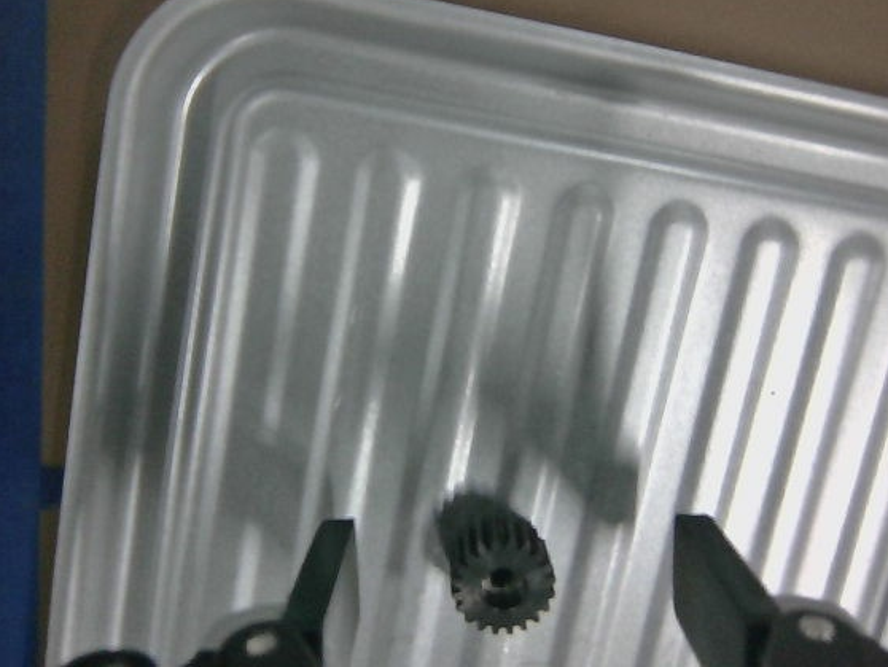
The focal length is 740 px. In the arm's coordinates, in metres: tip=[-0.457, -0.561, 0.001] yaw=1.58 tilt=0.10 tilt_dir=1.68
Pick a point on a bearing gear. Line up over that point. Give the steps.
Bearing gear: pixel (495, 580)
Going straight down, the gripper lands at: (512, 551)
Error right in the picture ≈ -0.005 m
Error up in the picture ≈ -0.001 m
Picture right, in the arm's axes = (cos(yaw), sin(yaw)) = (cos(1.58), sin(1.58)) = (-0.009, 1.000)
Picture up, in the arm's axes = (-sin(yaw), cos(yaw)) = (-1.000, -0.009)
Move = error right * picture right + error up * picture up = -0.005 * (-0.009, 1.000) + (-0.001) * (-1.000, -0.009) = (0.001, -0.005) m
New position = tip + move = (-0.457, -0.561) + (0.001, -0.005) = (-0.456, -0.566) m
Length of the move = sqrt(0.001^2 + (-0.005)^2) = 0.005 m
Lined up to begin with (within 0.02 m)? 0.005 < 0.02, so yes
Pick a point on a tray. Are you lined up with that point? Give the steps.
Tray: pixel (169, 78)
Going straight down, the gripper lands at: (512, 551)
Error right in the picture ≈ -0.064 m
Error up in the picture ≈ 0.099 m
Picture right, in the arm's axes = (cos(yaw), sin(yaw)) = (cos(1.58), sin(1.58)) = (-0.009, 1.000)
Picture up, in the arm's axes = (-sin(yaw), cos(yaw)) = (-1.000, -0.009)
Move = error right * picture right + error up * picture up = -0.064 * (-0.009, 1.000) + 0.099 * (-1.000, -0.009) = (-0.098, -0.065) m
New position = tip + move = (-0.457, -0.561) + (-0.098, -0.065) = (-0.555, -0.626) m
Length of the move = sqrt((-0.098)^2 + (-0.065)^2) = 0.118 m
Lined up (within 0.02 m)? 0.118 >= 0.02, so no
